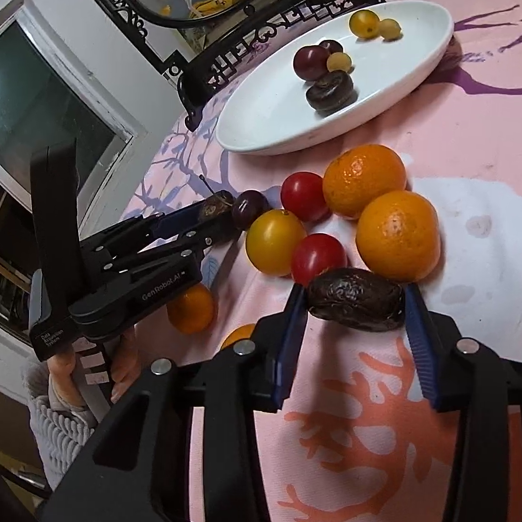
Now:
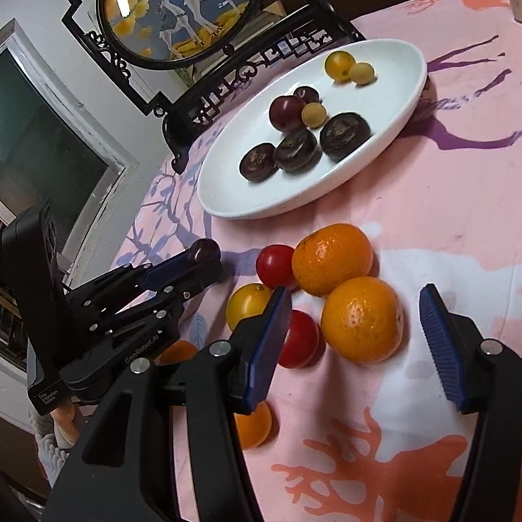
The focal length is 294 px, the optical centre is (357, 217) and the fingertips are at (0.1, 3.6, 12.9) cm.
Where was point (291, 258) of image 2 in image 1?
[320, 180]
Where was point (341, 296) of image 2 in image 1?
[379, 203]
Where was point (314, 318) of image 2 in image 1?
[343, 244]
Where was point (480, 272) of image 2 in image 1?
[514, 197]
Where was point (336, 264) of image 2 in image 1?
[372, 176]
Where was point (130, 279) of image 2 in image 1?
[141, 227]
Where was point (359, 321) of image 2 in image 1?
[402, 225]
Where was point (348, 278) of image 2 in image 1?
[385, 192]
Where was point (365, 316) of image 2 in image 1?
[408, 220]
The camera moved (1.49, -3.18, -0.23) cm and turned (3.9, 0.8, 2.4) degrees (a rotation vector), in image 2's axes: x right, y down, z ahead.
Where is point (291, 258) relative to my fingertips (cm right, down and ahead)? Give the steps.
Same point in image 1: (320, 180)
Lens distortion: small
Without the rotation = (320, 180) rotated by (-3.9, -0.8, -2.4) degrees = (315, 202)
Parallax in y = 202 - 258 = -56 px
Pixels from centre = 202 - 217 = -15 px
Depth = (focal length × move down - pixels from centre × move ahead) / parallax = (294 × (-3.18) - (-15) × (-0.23)) / (-56) = (-934.92 - 3.45) / (-56) = -938.37 / (-56) = 16.8 cm
Right of the camera = (x - centre x) × depth / focal length = (291 - 357) × 16.8 / 294 = -3.8 cm
Down from the camera = (y - centre y) × depth / focal length = (258 - 217) × 16.8 / 294 = 2.3 cm
From the fingertips = (right, down, depth) - fingertips = (-3.8, 2.3, 16.8) - (0.1, 3.6, 12.9) = (-3.9, -1.3, 3.9) cm
If I closed now, would that point be between the fingertips? no
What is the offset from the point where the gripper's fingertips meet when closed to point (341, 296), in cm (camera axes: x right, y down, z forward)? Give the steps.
Same point in image 1: (379, 203)
Lens distortion: small
Without the rotation = (379, 203) rotated by (-3.9, -0.8, -2.4) degrees = (375, 222)
Parallax in y = 222 - 296 = -74 px
Pixels from centre = 222 - 217 = 5 px
Depth = (focal length × move down - pixels from centre × move ahead) / parallax = (294 × (-3.18) - 5 × (-0.23)) / (-74) = (-934.92 - (-1.15)) / (-74) = -933.77 / (-74) = 12.6 cm
Right of the camera = (x - centre x) × depth / focal length = (341 - 357) × 12.6 / 294 = -0.7 cm
Down from the camera = (y - centre y) × depth / focal length = (296 - 217) × 12.6 / 294 = 3.4 cm
From the fingertips = (right, down, depth) - fingertips = (-0.7, 3.4, 12.6) - (0.1, 3.6, 12.9) = (-0.8, -0.2, -0.3) cm
If I closed now, would that point be between the fingertips? yes
